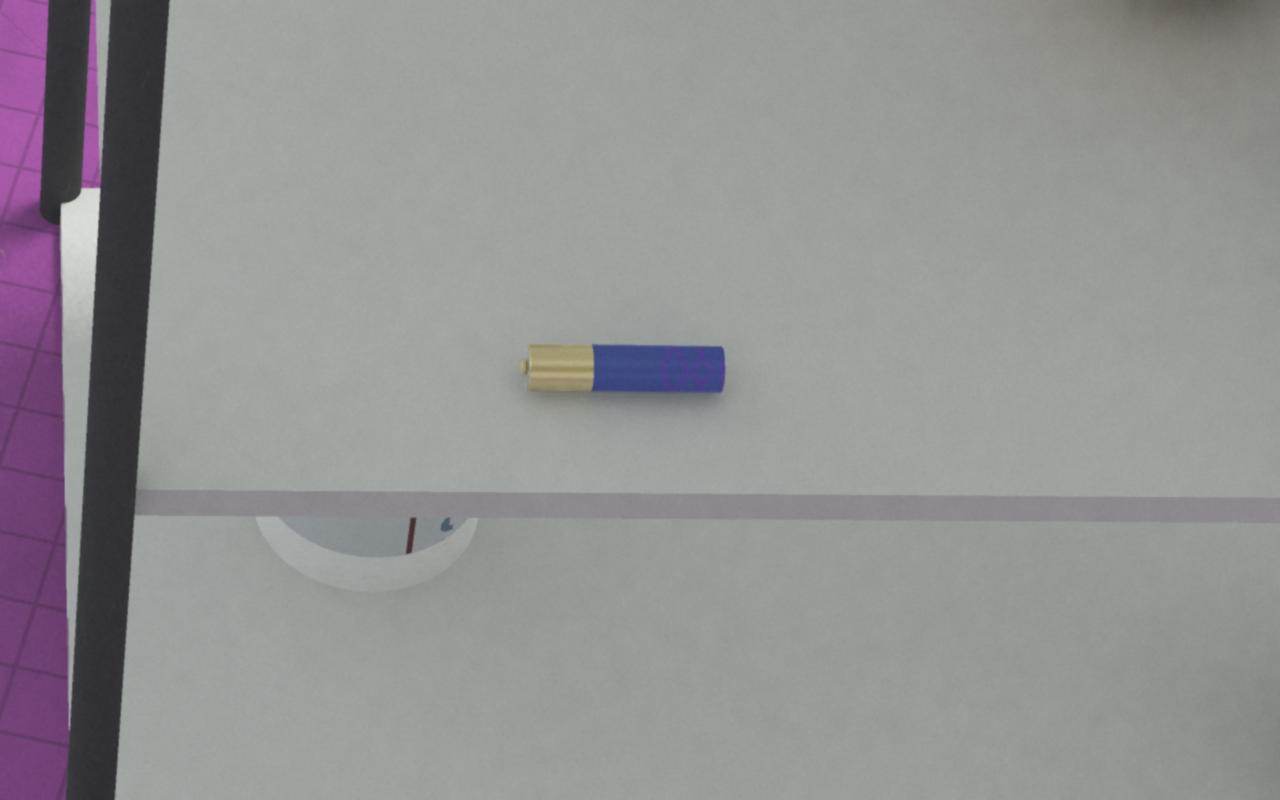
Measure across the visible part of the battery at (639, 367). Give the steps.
Physical span ≈ 4.6 cm
Endpoints: (520, 366), (725, 369)
Span in pixels = √((725 − 520)² + (369 − 366)²) = 205 px
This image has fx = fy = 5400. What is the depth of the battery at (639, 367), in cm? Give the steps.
Distance from the camera = focal length × physical span / span in pixels = 5400 × 4.6 / 205 = 121.2 cm
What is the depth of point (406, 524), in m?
1.41
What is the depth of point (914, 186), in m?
1.25
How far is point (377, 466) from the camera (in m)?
1.18
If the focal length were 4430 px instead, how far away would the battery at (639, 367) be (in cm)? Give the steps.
Distance from the camera = focal length × physical span / span in pixels = 4430 × 4.6 / 205 = 99.4 cm
